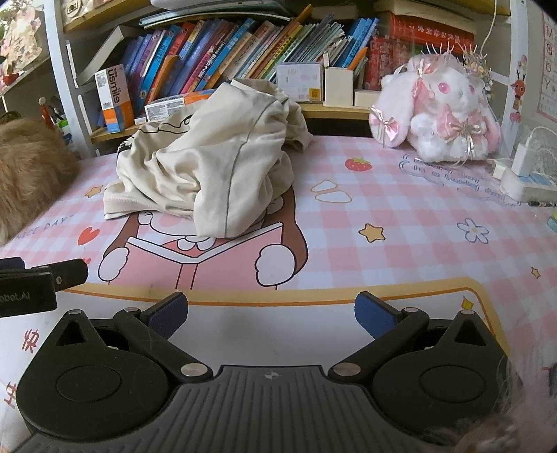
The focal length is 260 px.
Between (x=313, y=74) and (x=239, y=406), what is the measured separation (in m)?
0.492

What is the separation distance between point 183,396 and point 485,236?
0.993 feet

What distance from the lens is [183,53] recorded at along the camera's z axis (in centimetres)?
41.2

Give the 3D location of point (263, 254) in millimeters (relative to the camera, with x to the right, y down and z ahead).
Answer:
(-5, 19, 217)

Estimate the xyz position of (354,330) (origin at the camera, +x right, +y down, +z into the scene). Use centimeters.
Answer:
(5.5, 6.4, 15.5)

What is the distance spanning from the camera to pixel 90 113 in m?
0.464

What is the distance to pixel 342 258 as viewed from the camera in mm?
206

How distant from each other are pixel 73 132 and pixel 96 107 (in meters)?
0.089

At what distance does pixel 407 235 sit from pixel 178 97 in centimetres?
46.0

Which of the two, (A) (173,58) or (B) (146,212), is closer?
(B) (146,212)

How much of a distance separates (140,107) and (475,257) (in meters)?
0.644

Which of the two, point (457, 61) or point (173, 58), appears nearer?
point (457, 61)

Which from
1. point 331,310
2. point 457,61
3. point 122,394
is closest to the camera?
point 122,394

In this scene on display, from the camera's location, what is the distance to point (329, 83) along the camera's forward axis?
0.398m

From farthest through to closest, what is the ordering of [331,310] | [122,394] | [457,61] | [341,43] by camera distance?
[341,43] > [457,61] > [331,310] > [122,394]

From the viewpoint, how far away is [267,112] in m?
0.266

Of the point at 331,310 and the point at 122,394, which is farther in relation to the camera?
the point at 331,310

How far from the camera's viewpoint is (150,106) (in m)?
0.432

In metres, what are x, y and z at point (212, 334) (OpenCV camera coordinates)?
(-0.038, 0.068, 0.162)

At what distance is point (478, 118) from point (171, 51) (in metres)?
0.574

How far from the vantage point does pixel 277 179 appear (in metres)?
0.282

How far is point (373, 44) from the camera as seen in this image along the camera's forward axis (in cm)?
35.6

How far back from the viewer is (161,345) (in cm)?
6.5
